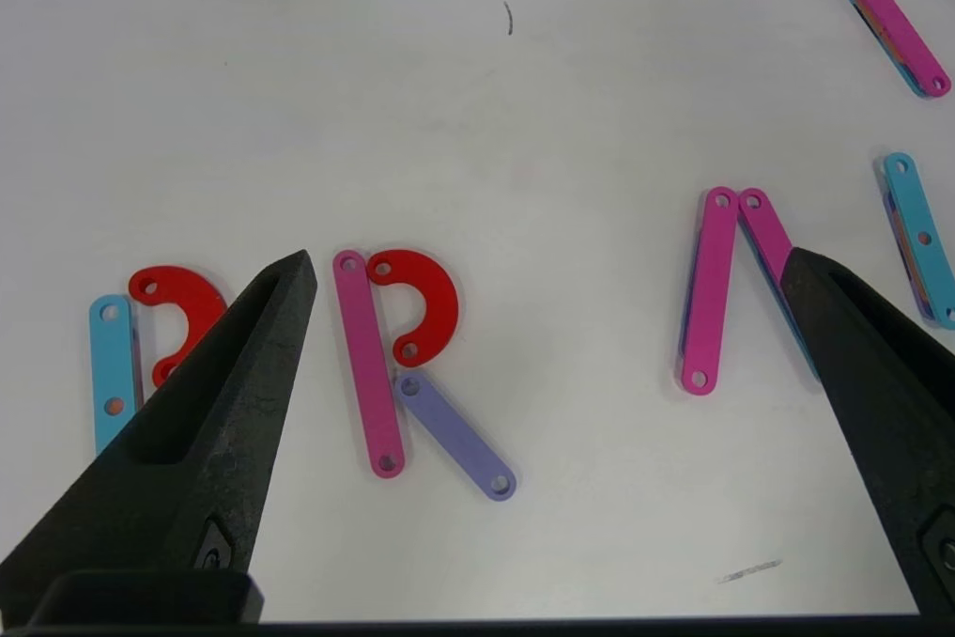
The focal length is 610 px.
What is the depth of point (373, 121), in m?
0.39
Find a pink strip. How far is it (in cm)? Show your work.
Pixel: (364, 344)
Edges: (347, 250), (390, 476)
Span in pixels = √((390 − 347)² + (476 − 250)²) = 230 px
True span ≈ 13.0 cm
Distance from the camera = focal length × true span / span in pixels = 610 × 13.0 / 230 = 34.5 cm
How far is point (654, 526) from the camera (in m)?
0.33
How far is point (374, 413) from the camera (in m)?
0.33
